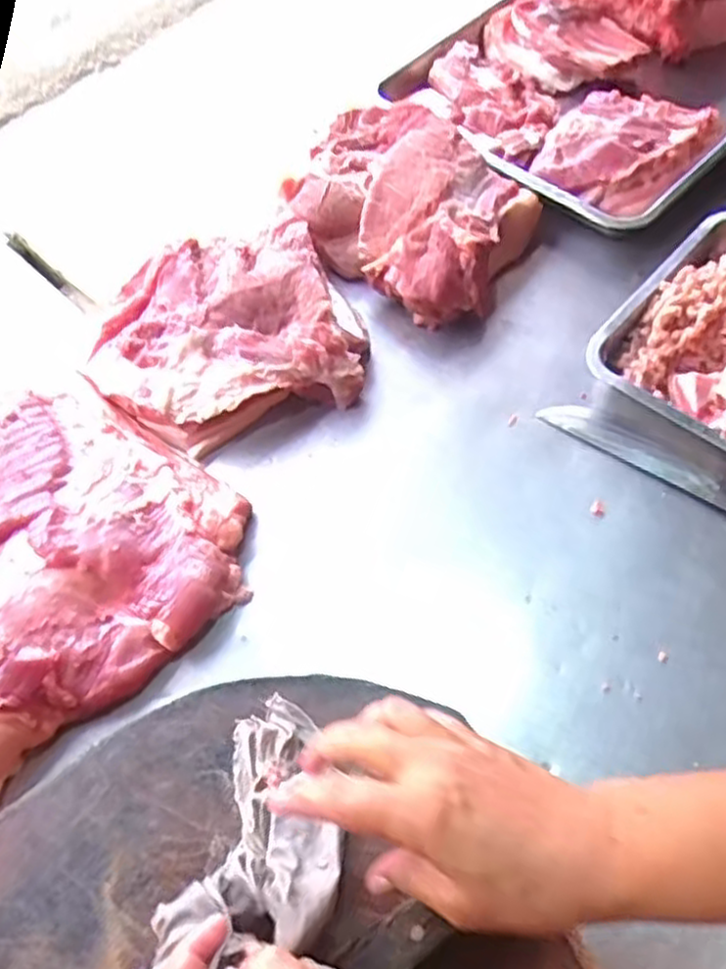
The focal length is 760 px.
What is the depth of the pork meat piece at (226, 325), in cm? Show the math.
Edges: (91, 383), (343, 299)
Real size ≈ 25.4 cm
Apparent size = sqrt((343 - 91)^2 + (383 - 299)^2) = 266 px
Depth = focal length * real size / apparent size = 760 * 25.4 / 266 = 72.6 cm
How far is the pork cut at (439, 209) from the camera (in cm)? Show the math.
Edges: (385, 151), (516, 261)
Real size ≈ 17.5 cm
Apparent size = sqrt((516 - 385)^2 + (261 - 151)^2) = 171 px
Depth = focal length * real size / apparent size = 760 * 17.5 / 171 = 77.8 cm
